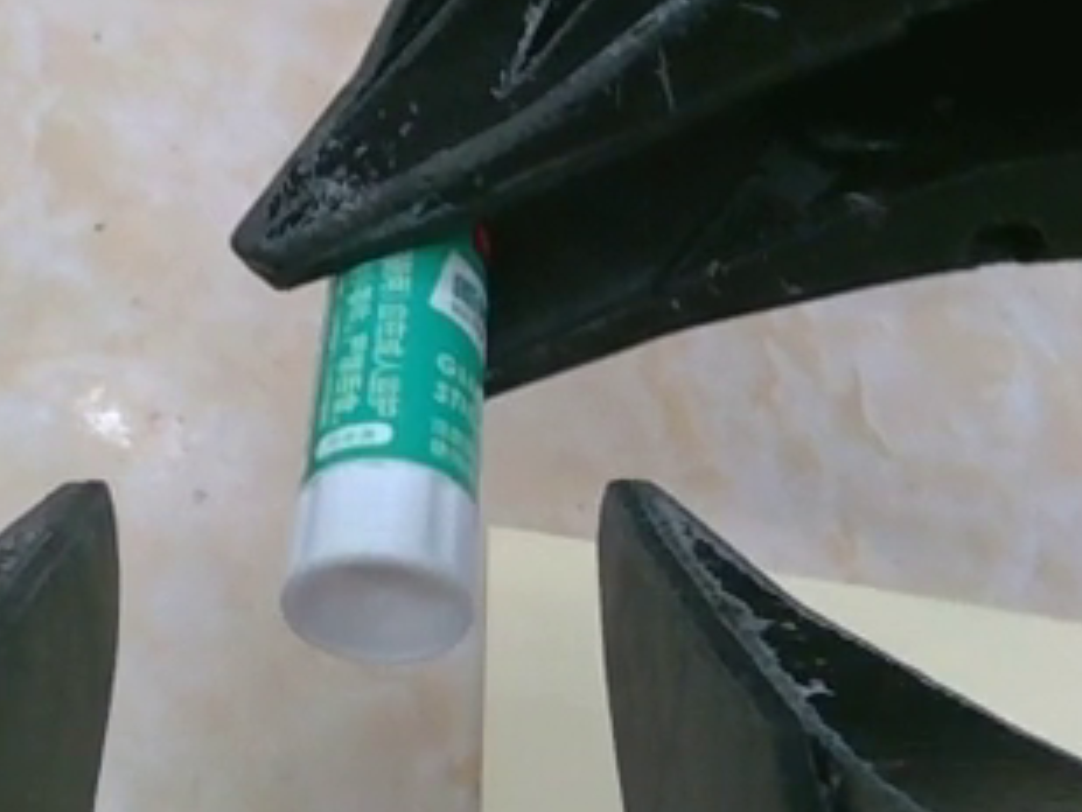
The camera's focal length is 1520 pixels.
> What's the minimum gripper opening that fits around the small white cylindrical cap at [383, 568]? (Unit: millimeters)
18 mm
